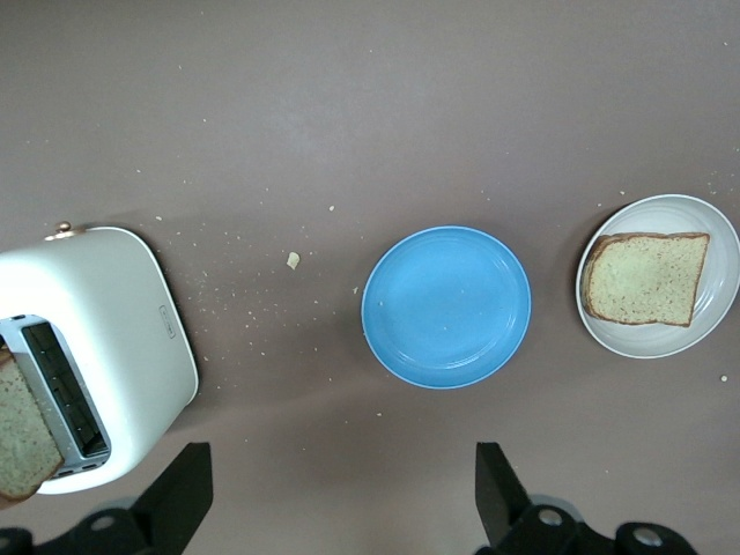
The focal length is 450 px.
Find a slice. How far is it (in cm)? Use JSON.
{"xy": [641, 276], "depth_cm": 52.9}
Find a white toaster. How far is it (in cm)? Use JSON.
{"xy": [94, 334], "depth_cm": 37.7}
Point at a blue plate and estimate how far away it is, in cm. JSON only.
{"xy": [445, 300], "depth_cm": 53.7}
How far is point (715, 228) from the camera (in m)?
0.514
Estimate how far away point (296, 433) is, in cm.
57.8
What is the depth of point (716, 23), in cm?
47.8
